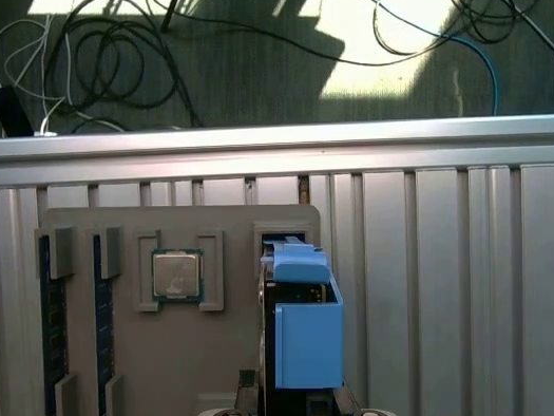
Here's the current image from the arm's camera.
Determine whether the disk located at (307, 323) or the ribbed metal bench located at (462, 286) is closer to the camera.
The disk

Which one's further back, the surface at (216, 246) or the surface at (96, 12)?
The surface at (96, 12)

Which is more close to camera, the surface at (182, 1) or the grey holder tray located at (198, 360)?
The grey holder tray located at (198, 360)

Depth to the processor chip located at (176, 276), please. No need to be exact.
29 cm

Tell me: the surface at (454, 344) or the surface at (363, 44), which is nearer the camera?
The surface at (454, 344)

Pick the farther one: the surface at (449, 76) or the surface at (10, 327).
The surface at (449, 76)

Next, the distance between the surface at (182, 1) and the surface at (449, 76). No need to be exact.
76 cm

